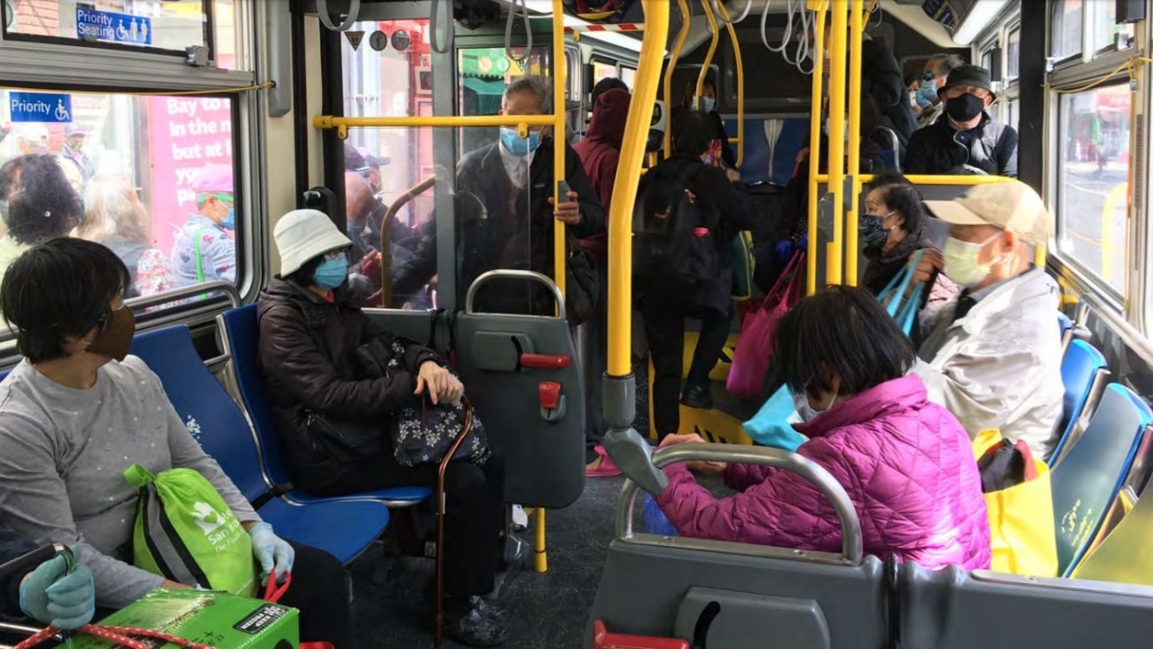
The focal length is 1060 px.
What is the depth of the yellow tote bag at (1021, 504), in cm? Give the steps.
Edges: (998, 430), (1018, 575)
True size ≈ 27.4 cm
Size in pixels = sqrt((1018 - 998)^2 + (575 - 430)^2) = 146 px
Depth = focal length * true size / size in pixels = 1060 * 27.4 / 146 = 198.9 cm
